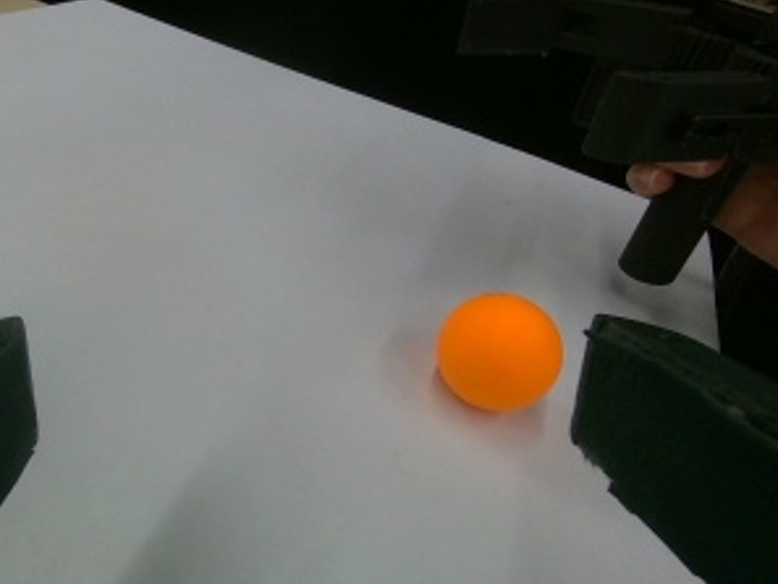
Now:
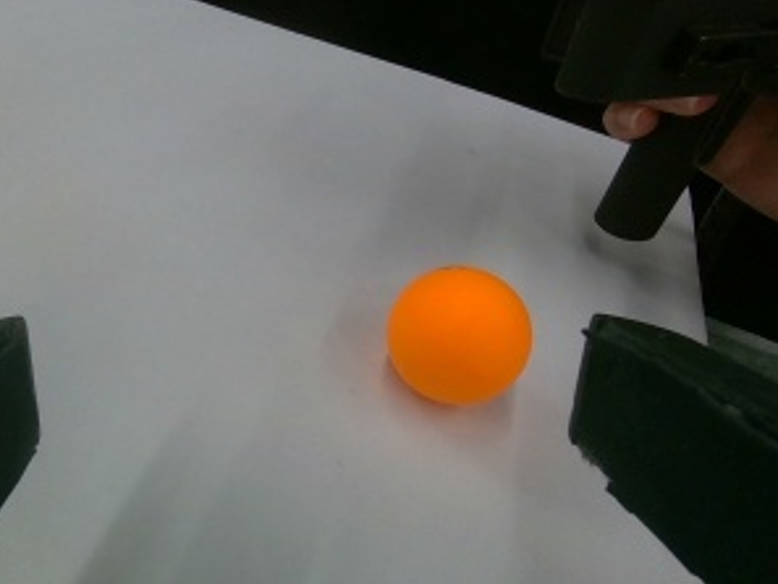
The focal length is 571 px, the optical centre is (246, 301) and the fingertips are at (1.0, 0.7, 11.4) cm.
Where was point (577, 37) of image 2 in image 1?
[602, 110]
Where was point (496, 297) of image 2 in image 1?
[533, 319]
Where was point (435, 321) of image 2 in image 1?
[481, 337]
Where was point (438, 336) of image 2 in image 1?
[483, 349]
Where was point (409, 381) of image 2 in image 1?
[457, 390]
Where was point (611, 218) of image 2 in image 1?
[633, 264]
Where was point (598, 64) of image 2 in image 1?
[618, 131]
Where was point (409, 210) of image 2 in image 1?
[452, 249]
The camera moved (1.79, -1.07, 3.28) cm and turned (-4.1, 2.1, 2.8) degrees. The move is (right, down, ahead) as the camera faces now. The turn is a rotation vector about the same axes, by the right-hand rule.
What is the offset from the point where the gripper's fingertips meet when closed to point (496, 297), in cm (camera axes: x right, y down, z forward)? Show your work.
Same point in image 1: (533, 319)
Lens distortion: small
Corrected for the turn = (533, 319) rotated by (4.1, -2.1, -2.8) degrees = (507, 265)
Disparity in y = 265 − 297 = -32 px
Pixels from centre = 265 − 301 = -36 px
Depth = (focal length × move down − pixels from centre × move ahead) ÷ disparity = (571 × (-1.07) − (-36) × 3.28) ÷ (-32) = (-610.97 − (-118.08)) ÷ (-32) = -492.89 ÷ (-32) = 15.4 cm
Right of the camera = (x − centre x) × depth ÷ focal length = (496 − 246) × 15.4 ÷ 571 = 6.7 cm
Down from the camera = (y − centre y) × depth ÷ focal length = (297 − 301) × 15.4 ÷ 571 = -0.1 cm
From the fingertips = (right, down, depth) − fingertips = (6.7, -0.1, 15.4) − (1.0, 0.7, 11.4) = (5.7, -0.8, 4.0) cm
Would the fingertips close on that exact spot? no
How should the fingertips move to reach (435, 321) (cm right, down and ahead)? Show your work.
Same point in image 1: (481, 337)
Lens distortion: small
Corrected for the turn = (481, 337) rotated by (4.1, -2.1, -2.8) degrees = (457, 285)
Disparity in y = 285 − 321 = -36 px
Pixels from centre = 285 − 301 = -16 px
Depth = (focal length × move down − pixels from centre × move ahead) ÷ disparity = (571 × (-1.07) − (-16) × 3.28) ÷ (-36) = (-610.97 − (-52.48)) ÷ (-36) = -558.49 ÷ (-36) = 15.5 cm
Right of the camera = (x − centre x) × depth ÷ focal length = (435 − 246) × 15.5 ÷ 571 = 5.1 cm
Down from the camera = (y − centre y) × depth ÷ focal length = (321 − 301) × 15.5 ÷ 571 = 0.5 cm
From the fingertips = (right, down, depth) − fingertips = (5.1, 0.5, 15.5) − (1.0, 0.7, 11.4) = (4.1, -0.2, 4.1) cm
Would the fingertips close on that exact spot? no
